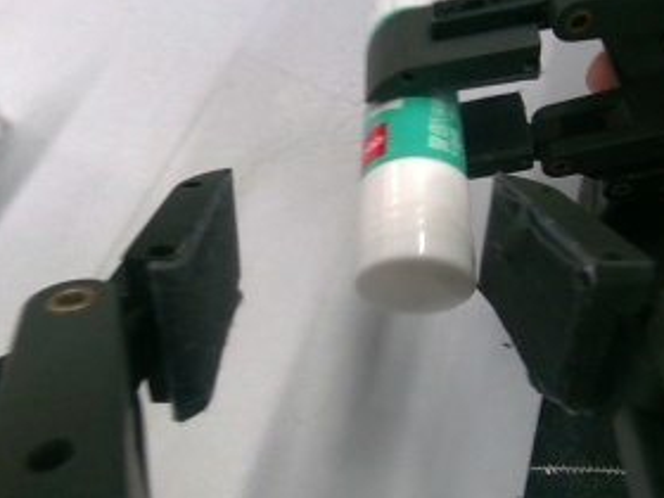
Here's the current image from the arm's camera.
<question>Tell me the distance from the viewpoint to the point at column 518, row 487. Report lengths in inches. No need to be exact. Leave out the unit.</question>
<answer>8</answer>
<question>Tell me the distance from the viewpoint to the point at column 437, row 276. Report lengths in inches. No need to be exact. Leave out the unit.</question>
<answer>4</answer>
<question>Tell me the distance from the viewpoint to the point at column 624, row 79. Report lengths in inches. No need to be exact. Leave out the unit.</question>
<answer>6</answer>
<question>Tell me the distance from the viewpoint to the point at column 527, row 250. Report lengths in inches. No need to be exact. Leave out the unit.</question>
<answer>4</answer>
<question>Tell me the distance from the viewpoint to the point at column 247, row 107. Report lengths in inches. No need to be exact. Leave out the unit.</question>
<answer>10</answer>
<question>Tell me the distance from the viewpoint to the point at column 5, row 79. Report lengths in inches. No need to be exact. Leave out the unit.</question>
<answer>9</answer>
